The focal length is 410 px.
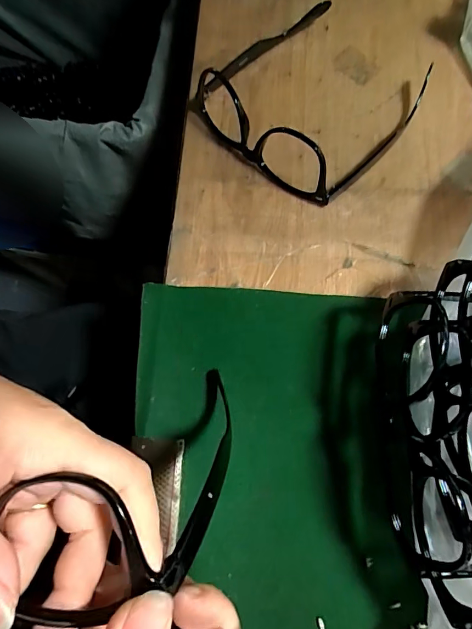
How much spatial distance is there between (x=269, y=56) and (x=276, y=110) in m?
0.06

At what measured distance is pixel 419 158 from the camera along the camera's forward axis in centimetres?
31.6

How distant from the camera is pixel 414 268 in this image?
292mm

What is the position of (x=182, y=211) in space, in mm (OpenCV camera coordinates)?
(-41, -80, 315)

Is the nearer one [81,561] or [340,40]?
[81,561]

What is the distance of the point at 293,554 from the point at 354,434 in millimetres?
78

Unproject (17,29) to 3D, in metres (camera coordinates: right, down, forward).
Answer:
(-0.411, -0.538, 0.767)

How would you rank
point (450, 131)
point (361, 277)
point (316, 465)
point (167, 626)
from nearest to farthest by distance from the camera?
1. point (167, 626)
2. point (316, 465)
3. point (361, 277)
4. point (450, 131)

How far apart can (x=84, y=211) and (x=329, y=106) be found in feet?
1.11

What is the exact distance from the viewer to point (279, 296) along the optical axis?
29.3 cm

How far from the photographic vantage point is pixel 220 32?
0.37 m

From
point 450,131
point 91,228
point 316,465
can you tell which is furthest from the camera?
point 91,228

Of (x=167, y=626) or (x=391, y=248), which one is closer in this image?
(x=167, y=626)

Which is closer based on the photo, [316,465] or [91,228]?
[316,465]

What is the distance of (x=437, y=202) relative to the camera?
30.7 centimetres

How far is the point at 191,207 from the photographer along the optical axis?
0.32 metres

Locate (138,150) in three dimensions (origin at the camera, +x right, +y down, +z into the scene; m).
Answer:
(-0.106, -0.180, 0.443)

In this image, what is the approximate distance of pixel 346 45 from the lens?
1.148 feet

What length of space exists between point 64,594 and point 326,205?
0.28 metres

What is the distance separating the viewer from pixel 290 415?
268 millimetres

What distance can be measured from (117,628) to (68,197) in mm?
479

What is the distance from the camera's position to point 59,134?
440 mm

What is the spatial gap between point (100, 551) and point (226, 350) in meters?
0.15
